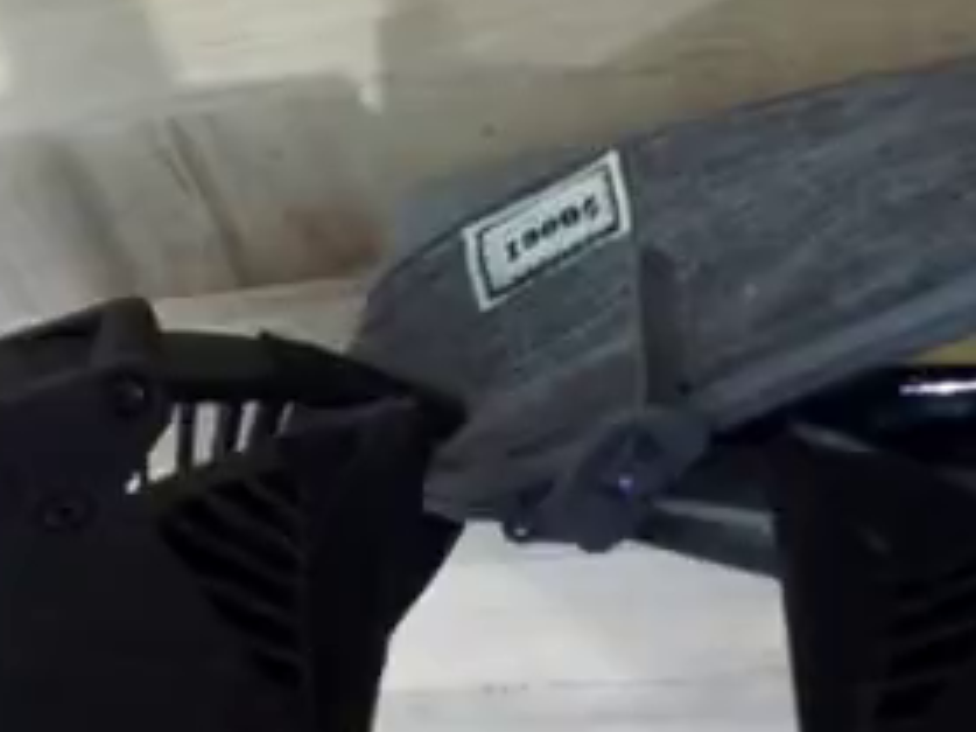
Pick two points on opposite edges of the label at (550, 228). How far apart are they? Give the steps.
True span ≈ 3.6 cm
Edge pixels: (470, 270), (626, 190)
Span in pixels = sqrt((626 - 470)^2 + (270 - 190)^2) = 175 px
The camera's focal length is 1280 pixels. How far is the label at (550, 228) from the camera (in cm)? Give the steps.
Depth = focal length * true span / span in pixels = 1280 * 3.6 / 175 = 26.3 cm
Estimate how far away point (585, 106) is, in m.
0.279
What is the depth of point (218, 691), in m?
0.124
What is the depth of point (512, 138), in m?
0.285
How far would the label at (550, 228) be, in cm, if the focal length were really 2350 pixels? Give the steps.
Depth = focal length * true span / span in pixels = 2350 * 3.6 / 175 = 48.3 cm
